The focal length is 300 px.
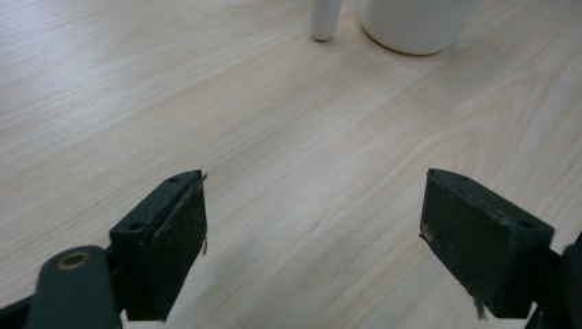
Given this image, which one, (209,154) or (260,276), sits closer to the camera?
(260,276)

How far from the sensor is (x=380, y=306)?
0.117 meters

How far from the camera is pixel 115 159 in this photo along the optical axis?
146 mm

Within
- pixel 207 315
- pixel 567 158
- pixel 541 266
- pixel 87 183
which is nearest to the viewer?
pixel 541 266

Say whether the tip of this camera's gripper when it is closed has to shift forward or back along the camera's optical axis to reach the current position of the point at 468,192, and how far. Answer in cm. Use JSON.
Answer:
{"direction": "back", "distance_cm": 3.8}

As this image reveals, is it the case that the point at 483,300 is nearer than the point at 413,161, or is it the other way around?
the point at 483,300

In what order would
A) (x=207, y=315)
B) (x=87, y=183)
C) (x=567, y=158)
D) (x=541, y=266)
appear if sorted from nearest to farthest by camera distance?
1. (x=541, y=266)
2. (x=207, y=315)
3. (x=87, y=183)
4. (x=567, y=158)

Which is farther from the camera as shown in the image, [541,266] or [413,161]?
[413,161]

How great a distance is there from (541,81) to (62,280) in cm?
26.7

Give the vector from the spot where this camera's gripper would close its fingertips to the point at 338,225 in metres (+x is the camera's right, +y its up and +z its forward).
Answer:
(0.012, -0.020, 0.021)

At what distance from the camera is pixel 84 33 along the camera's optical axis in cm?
19.8

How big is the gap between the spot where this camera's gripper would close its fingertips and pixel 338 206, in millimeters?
31

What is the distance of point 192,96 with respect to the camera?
172 mm

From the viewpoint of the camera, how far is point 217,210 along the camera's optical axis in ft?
0.442

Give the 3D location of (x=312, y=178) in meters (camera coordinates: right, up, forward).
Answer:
(0.010, -0.007, 0.147)

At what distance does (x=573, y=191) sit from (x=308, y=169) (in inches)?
5.40

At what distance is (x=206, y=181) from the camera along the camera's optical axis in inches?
5.61

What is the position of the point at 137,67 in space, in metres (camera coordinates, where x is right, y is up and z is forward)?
(-0.095, 0.060, 0.183)

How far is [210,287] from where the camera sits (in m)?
0.117

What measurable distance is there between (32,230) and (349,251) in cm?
13.4

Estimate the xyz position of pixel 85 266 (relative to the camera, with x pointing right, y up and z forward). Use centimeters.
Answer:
(-4.2, -2.1, 6.1)

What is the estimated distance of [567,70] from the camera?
0.207 metres

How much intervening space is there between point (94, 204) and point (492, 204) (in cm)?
14.9

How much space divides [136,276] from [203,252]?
58mm

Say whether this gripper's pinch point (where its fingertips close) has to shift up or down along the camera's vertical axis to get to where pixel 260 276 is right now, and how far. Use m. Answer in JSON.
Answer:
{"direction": "down", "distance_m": 0.038}

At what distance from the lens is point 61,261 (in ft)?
0.207

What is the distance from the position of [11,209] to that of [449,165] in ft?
0.682
